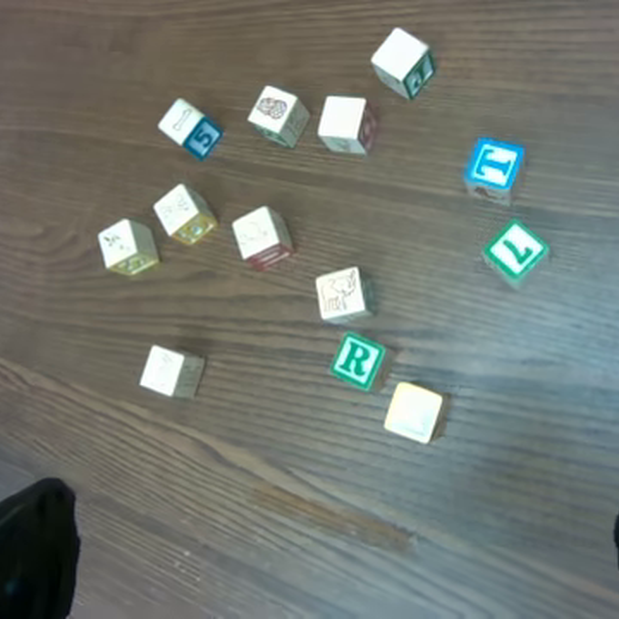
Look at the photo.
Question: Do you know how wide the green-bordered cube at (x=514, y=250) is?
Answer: 2.8 cm

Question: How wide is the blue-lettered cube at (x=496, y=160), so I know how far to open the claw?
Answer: 3.1 cm

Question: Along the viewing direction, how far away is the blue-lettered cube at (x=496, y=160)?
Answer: 35.1 cm

